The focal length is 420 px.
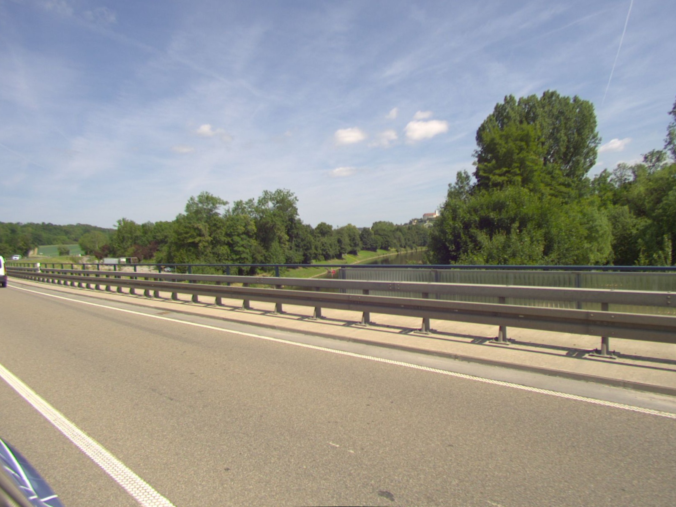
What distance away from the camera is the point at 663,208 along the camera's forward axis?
3804cm

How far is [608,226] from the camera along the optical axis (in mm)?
39274

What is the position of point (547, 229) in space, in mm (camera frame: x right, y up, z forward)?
(13460, 1478, 26675)

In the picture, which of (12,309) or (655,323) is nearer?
(655,323)

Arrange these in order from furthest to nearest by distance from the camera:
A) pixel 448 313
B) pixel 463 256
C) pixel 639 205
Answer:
1. pixel 639 205
2. pixel 463 256
3. pixel 448 313

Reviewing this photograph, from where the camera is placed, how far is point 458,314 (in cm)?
630

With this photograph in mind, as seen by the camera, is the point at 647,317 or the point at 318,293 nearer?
the point at 647,317

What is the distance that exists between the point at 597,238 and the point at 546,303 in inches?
1510

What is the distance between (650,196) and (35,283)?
5550cm

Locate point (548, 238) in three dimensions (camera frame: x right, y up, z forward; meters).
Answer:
(12.76, 0.90, 25.20)

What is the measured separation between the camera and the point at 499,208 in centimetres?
2597

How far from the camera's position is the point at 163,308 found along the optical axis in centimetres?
1223

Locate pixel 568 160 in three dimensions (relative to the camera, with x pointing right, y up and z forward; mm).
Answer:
(41263, 16113, 74272)

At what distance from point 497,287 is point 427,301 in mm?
1083

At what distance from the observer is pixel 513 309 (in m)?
5.75

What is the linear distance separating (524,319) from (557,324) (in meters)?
0.44

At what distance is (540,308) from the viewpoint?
5.52 m

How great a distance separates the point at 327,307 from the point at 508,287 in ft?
11.5

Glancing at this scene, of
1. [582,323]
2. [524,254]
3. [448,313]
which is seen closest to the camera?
[582,323]

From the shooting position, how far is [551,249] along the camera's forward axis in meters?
25.4

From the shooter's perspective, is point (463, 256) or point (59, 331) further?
point (463, 256)

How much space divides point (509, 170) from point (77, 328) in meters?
39.5

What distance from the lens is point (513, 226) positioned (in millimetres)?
25038
